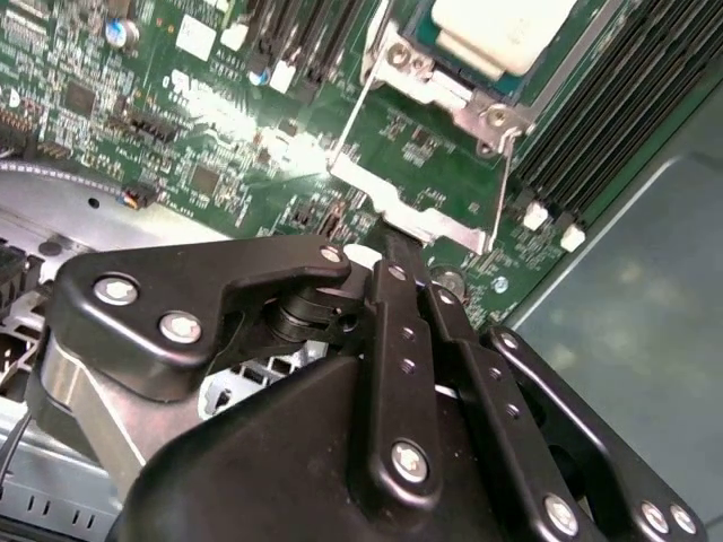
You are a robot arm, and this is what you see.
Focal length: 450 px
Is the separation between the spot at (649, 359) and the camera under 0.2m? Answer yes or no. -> yes
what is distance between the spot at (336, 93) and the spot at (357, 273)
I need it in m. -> 0.088m
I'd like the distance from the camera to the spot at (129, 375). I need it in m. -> 0.069m
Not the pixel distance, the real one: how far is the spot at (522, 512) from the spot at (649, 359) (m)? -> 0.112m
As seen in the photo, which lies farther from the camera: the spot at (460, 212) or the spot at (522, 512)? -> the spot at (460, 212)
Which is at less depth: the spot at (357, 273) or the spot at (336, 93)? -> the spot at (357, 273)
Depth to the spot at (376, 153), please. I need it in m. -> 0.191m
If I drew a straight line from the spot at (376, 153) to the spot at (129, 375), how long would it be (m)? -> 0.145m
